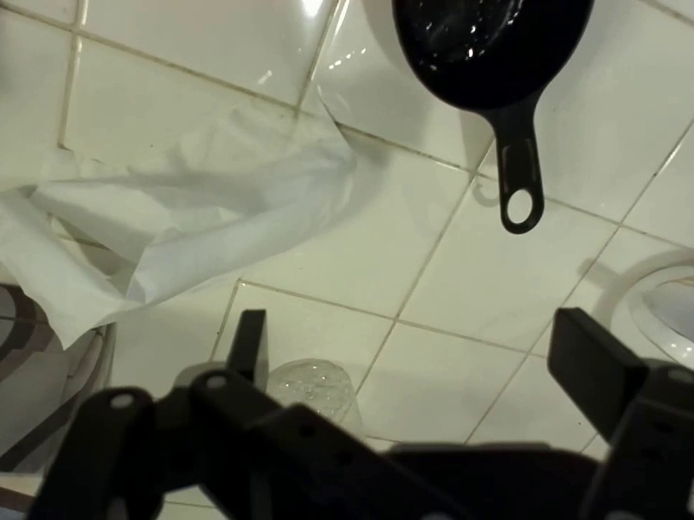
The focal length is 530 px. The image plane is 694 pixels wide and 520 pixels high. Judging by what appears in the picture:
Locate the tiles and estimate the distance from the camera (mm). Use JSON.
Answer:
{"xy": [327, 326], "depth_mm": 354}

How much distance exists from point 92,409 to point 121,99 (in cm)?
20.4

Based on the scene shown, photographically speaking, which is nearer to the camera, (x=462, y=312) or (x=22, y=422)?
(x=22, y=422)

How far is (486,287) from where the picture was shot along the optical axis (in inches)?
14.18

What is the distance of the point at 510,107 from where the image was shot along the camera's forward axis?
25.0 cm

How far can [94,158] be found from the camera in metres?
0.27

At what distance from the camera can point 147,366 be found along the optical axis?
0.35 meters

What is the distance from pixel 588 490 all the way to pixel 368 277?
0.26 metres

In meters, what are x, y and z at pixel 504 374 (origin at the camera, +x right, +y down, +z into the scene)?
(0.118, 0.086, 0.406)

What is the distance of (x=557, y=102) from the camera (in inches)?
11.85

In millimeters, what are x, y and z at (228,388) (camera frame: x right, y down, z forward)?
(-25, 28, 112)

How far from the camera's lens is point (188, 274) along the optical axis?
0.930ft

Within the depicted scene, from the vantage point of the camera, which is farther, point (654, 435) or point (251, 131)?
point (251, 131)

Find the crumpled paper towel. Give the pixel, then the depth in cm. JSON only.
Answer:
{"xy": [223, 242], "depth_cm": 29.1}

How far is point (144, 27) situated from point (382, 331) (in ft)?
0.76

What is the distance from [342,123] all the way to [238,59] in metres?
0.06

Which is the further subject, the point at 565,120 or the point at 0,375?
the point at 565,120

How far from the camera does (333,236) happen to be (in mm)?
320

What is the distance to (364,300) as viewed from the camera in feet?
1.14
